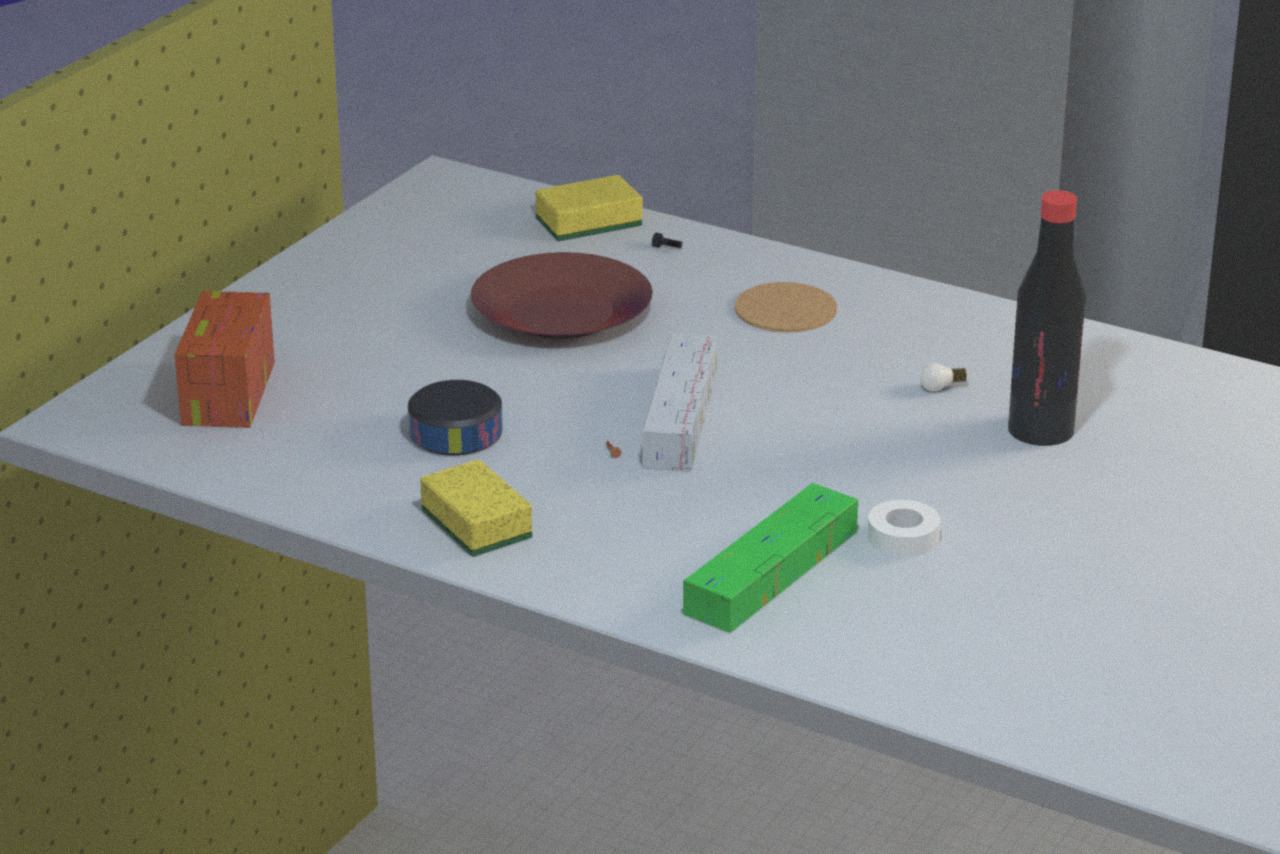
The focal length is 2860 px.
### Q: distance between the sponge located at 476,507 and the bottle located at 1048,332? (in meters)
0.53 m

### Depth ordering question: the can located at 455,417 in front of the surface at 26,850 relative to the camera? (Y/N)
Y

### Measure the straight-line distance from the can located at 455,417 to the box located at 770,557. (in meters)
0.36 m

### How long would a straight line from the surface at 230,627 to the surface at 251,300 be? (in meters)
0.69 m

